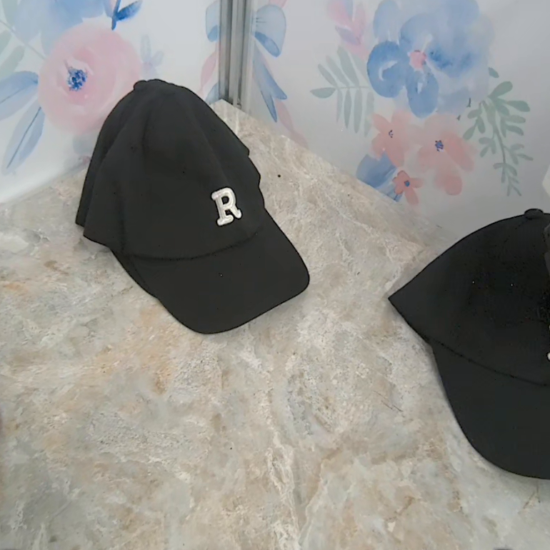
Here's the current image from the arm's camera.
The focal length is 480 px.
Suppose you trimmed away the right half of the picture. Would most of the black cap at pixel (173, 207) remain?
yes
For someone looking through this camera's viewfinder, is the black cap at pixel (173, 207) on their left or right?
left
